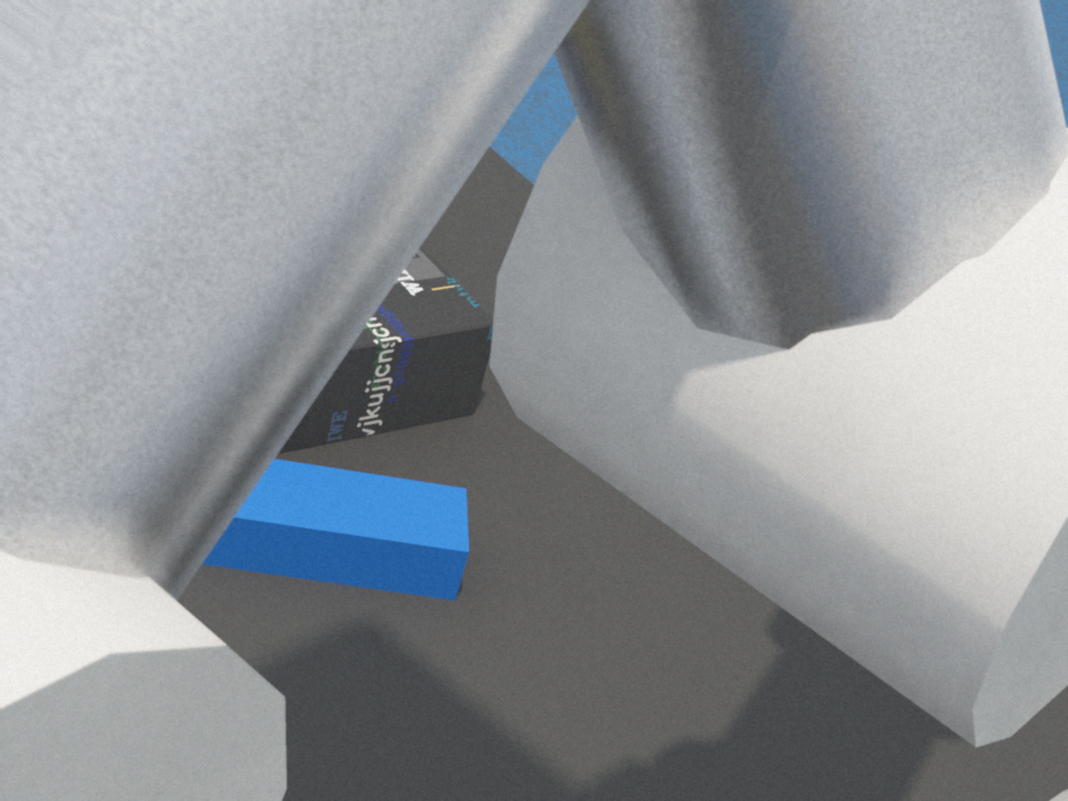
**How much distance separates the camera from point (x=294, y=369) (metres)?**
Roughly 0.226 m.

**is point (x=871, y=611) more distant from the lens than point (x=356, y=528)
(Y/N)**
N.

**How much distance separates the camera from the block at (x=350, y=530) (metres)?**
Roughly 0.563 m.

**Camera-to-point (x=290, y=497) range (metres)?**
Roughly 0.569 m.

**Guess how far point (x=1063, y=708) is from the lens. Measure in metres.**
Roughly 0.605 m.

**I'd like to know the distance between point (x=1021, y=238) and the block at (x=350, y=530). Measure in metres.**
Roughly 0.324 m.

